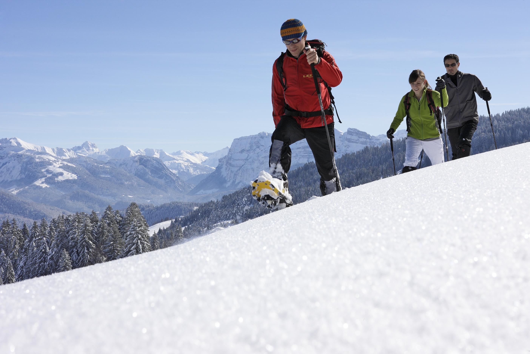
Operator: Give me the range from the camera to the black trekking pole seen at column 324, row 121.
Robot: The camera is separated from the black trekking pole seen at column 324, row 121 by 419 centimeters.
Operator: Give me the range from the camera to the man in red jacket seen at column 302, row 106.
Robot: The camera is separated from the man in red jacket seen at column 302, row 106 by 417 centimeters.
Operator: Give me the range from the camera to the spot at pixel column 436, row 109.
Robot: The camera is separated from the spot at pixel column 436, row 109 by 527 centimeters.
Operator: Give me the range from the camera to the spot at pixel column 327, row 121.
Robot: The camera is separated from the spot at pixel column 327, row 121 by 424 centimeters.
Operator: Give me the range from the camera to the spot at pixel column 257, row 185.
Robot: The camera is separated from the spot at pixel column 257, row 185 by 362 centimeters.
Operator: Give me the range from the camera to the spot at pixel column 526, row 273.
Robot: The camera is separated from the spot at pixel column 526, row 273 by 161 centimeters.
